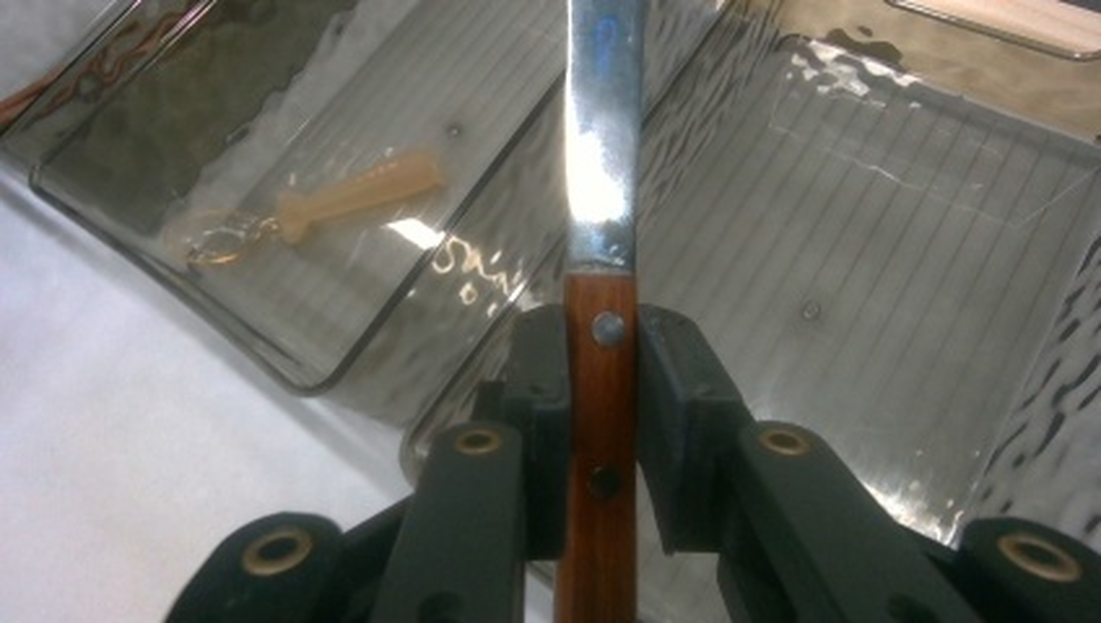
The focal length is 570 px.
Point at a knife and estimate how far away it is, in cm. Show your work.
Position in the image: (601, 221)
Opposite edges: (564, 310), (637, 312)
Span in the image = sqrt((637 - 564)^2 + (312 - 310)^2) = 73 px
Actual span ≈ 1.1 cm
Distance from the camera = focal length * actual span / span in the image = 570 * 1.1 / 73 = 8.6 cm
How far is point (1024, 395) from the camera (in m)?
0.199
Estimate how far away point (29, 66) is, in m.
0.328
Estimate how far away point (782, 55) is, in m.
0.267
